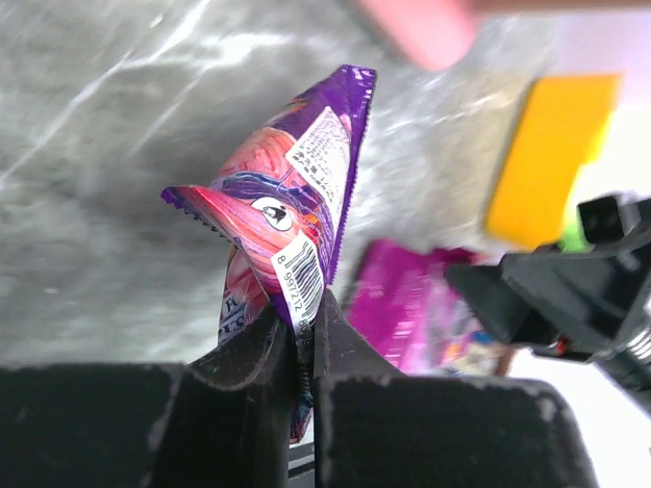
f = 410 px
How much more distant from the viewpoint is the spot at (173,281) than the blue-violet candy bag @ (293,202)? By about 110 mm.
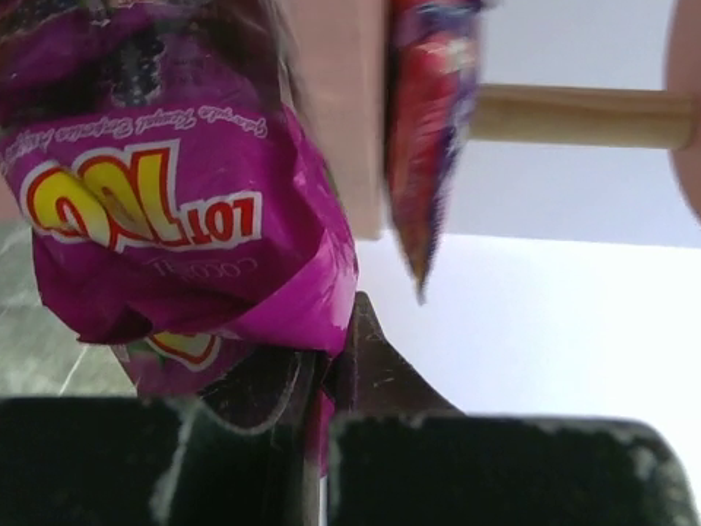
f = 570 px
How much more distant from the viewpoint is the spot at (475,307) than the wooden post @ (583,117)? By about 584 mm.
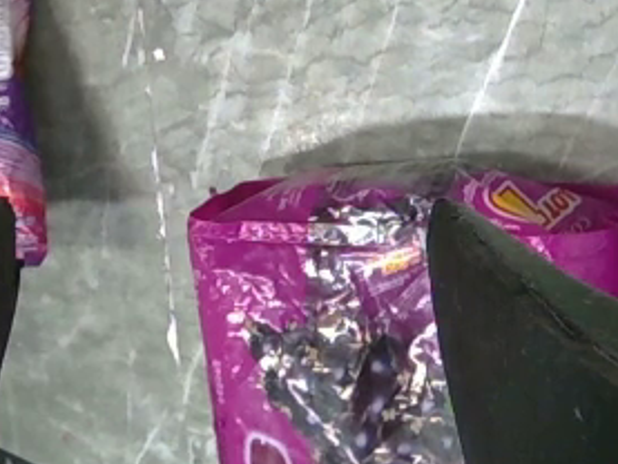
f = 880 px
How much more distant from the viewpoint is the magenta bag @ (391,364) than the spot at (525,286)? By about 175 mm.
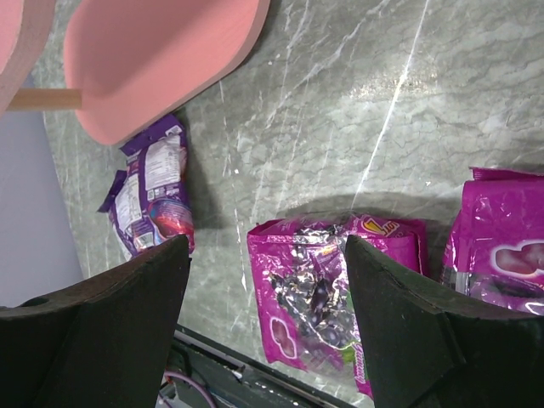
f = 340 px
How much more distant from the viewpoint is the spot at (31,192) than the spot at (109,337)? By about 596 mm.
